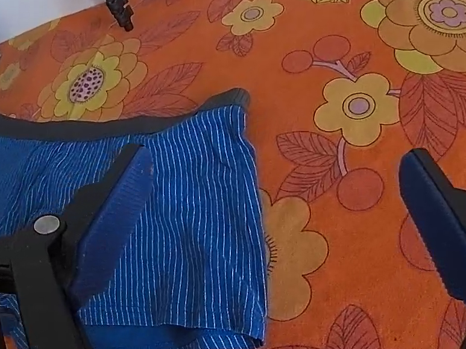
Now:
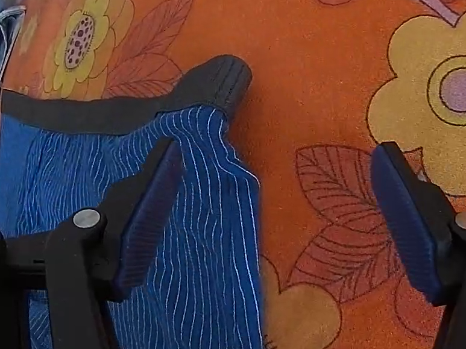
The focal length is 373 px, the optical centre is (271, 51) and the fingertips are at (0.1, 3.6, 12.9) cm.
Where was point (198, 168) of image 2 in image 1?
[219, 143]
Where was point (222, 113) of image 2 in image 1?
[244, 110]
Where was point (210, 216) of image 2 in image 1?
[227, 169]
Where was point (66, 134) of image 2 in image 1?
[82, 141]
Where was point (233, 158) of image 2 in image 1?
[243, 138]
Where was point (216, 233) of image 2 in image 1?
[232, 178]
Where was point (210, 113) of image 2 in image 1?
[237, 109]
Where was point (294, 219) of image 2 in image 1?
[277, 166]
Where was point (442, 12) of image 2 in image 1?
[349, 76]
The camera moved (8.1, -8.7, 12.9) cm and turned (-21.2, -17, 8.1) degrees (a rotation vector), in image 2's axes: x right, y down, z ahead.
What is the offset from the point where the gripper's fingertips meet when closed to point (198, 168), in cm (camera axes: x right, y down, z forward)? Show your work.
In image 1: (219, 143)
Lens distortion: small
Without the rotation = (219, 143) rotated by (21.2, 17, -8.1) degrees = (335, 1)
Disparity in y = 1 − 168 = -167 px
Pixels from centre = 1 − 51 = -50 px
Depth = (focal length × move down − pixels from centre × move ahead) / disparity = (373 × (-8.7) − (-50) × 12.9) / (-167) = (-3245.1 − (-645)) / (-167) = -2600.1 / (-167) = 15.6 cm
Right of the camera ≈ -3.2 cm
Down from the camera ≈ 5.1 cm
From the fingertips = (right, down, depth) − fingertips = (-3.2, 5.1, 15.6) − (0.1, 3.6, 12.9) = (-3.3, 1.5, 2.7) cm
If I closed now, would that point be between the fingertips? no
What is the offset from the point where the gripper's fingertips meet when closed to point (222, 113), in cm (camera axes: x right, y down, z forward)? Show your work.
In image 1: (244, 110)
Lens distortion: small
Without the rotation = (244, 110) rotated by (21.2, 17, -8.1) degrees = (356, -35)
Disparity in y = -35 − 113 = -148 px
Pixels from centre = -35 − 51 = -86 px
Depth = (focal length × move down − pixels from centre × move ahead) / disparity = (373 × (-8.7) − (-86) × 12.9) / (-148) = (-3245.1 − (-1109.4)) / (-148) = -2135.7 / (-148) = 14.4 cm
Right of the camera = (x − centre x) × depth / focal length = (222 − 271) × 14.4 / 373 = -1.9 cm
Down from the camera = (y − centre y) × depth / focal length = (113 − 51) × 14.4 / 373 = 2.4 cm
From the fingertips = (right, down, depth) − fingertips = (-1.9, 2.4, 14.4) − (0.1, 3.6, 12.9) = (-2.0, -1.2, 1.5) cm
If I closed now, would that point be between the fingertips? no
